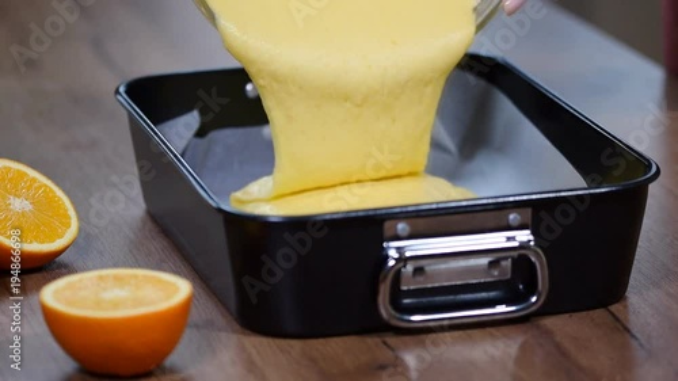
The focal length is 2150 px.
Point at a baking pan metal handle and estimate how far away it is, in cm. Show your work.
Pixel: (461, 278)
Opposite edges: (380, 288), (547, 269)
Size in pixels = √((547 − 380)² + (288 − 269)²) = 168 px
Physical size ≈ 9.0 cm
Depth = focal length × physical size / size in pixels = 2150 × 9.0 / 168 = 115.2 cm
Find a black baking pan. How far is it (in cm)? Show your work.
Pixel: (402, 250)
Opposite edges: (145, 197), (642, 221)
Size in pixels = √((642 − 145)² + (221 − 197)²) = 498 px
Physical size ≈ 26.9 cm
Depth = focal length × physical size / size in pixels = 2150 × 26.9 / 498 = 116.1 cm
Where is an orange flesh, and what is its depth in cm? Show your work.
Pixel: (115, 292)
Opposite edges: (54, 296), (178, 289)
Size in pixels = √((178 − 54)² + (296 − 289)²) = 124 px
Physical size ≈ 6.5 cm
Depth = focal length × physical size / size in pixels = 2150 × 6.5 / 124 = 112.7 cm
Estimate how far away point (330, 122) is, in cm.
124.5
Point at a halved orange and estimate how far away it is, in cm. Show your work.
Pixel: (117, 317)
Opposite edges: (45, 319), (187, 317)
Size in pixels = √((187 − 45)² + (319 − 317)²) = 142 px
Physical size ≈ 7.3 cm
Depth = focal length × physical size / size in pixels = 2150 × 7.3 / 142 = 110.5 cm
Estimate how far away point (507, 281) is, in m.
1.168
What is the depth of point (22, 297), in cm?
121.6
